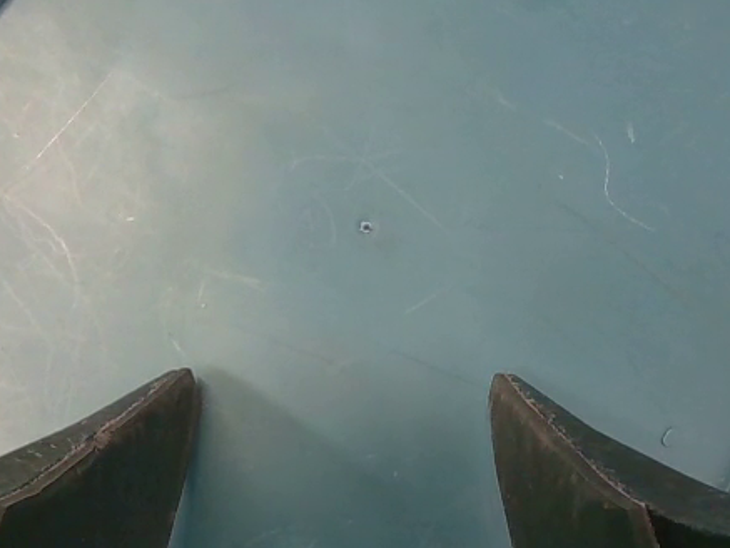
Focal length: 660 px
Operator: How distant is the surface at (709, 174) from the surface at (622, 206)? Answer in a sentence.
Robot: In the real scene, the surface at (622, 206) and the surface at (709, 174) are separated by 27 mm, point to point.
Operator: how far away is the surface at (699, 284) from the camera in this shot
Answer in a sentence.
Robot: The distance between the lens and the surface at (699, 284) is 170 mm.
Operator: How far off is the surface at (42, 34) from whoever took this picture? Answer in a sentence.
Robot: From where the picture was taken, the surface at (42, 34) is about 162 mm away.
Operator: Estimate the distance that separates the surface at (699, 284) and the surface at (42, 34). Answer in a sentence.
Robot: The vector from the surface at (699, 284) to the surface at (42, 34) has a length of 176 mm.
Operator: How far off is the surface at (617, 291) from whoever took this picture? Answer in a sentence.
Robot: The distance between the lens and the surface at (617, 291) is 167 mm.
